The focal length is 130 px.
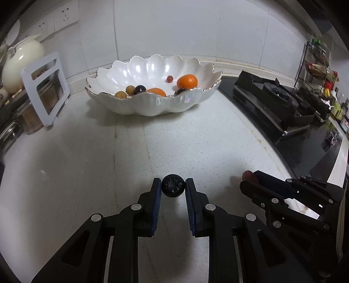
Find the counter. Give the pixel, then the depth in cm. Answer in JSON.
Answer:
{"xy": [109, 163], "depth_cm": 17.0}

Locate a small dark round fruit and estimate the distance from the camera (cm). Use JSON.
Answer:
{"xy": [172, 188], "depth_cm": 11.7}

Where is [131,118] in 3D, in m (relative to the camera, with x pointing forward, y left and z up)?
(0.235, 0.075, 0.054)

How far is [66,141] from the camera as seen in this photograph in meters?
0.20

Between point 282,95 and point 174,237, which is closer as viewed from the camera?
point 174,237

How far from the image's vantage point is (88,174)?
157 mm

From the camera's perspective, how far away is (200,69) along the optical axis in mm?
297

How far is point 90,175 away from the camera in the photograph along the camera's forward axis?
0.16m

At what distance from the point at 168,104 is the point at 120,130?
0.10m

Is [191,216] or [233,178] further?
[233,178]

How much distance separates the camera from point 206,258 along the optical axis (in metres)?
0.10

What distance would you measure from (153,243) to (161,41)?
1.551 ft

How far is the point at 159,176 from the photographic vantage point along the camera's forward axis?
6.34 inches

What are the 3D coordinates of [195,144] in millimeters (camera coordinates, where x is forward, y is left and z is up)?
(195, -33, 4)

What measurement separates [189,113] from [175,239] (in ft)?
0.68

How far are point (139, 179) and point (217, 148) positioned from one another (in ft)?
0.39

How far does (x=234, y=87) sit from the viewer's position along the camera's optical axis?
32.9cm

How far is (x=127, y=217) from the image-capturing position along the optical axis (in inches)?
2.70

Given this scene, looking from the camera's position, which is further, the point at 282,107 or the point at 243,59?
the point at 243,59
